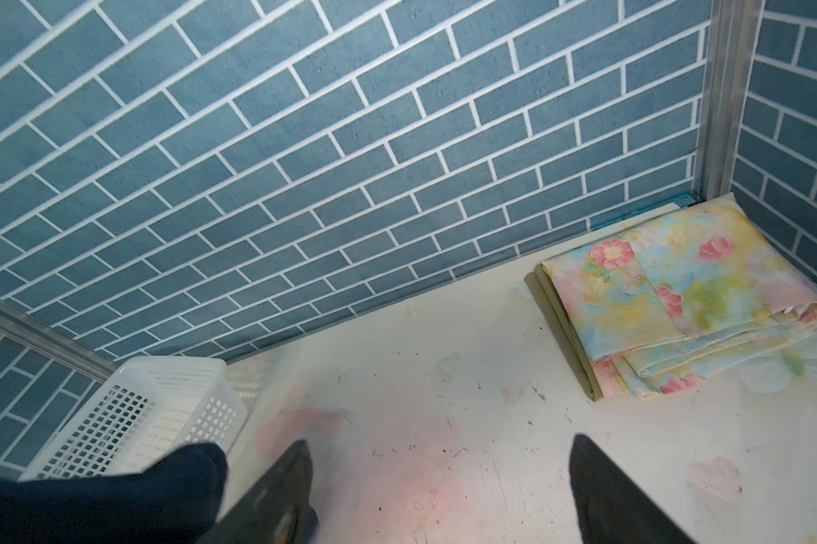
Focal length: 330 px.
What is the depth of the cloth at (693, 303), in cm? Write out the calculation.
Actual size: about 19.1 cm
Edges: (662, 216), (718, 371)
Size in the image = sqrt((718 - 662)^2 + (371 - 216)^2) = 165 px
Depth = focal length * actual size / size in the image = 330 * 19.1 / 165 = 38.2 cm
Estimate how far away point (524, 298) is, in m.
0.508
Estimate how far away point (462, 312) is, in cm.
54.2
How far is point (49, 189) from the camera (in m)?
0.465
